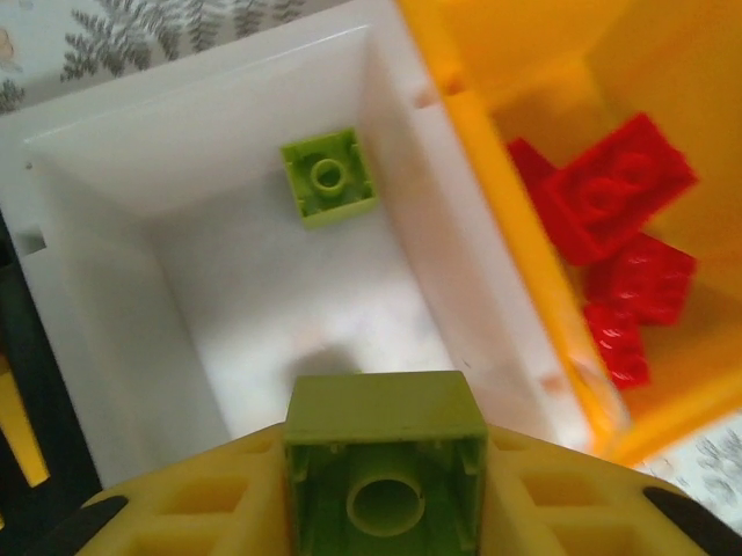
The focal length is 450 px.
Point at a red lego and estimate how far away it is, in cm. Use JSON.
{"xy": [615, 327], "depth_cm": 16.1}
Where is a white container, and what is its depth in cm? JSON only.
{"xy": [187, 294], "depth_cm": 19.0}
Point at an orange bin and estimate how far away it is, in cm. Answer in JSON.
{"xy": [547, 72], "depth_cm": 21.1}
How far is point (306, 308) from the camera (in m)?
0.194
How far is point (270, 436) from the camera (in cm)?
8.4
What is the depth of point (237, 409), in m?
0.187
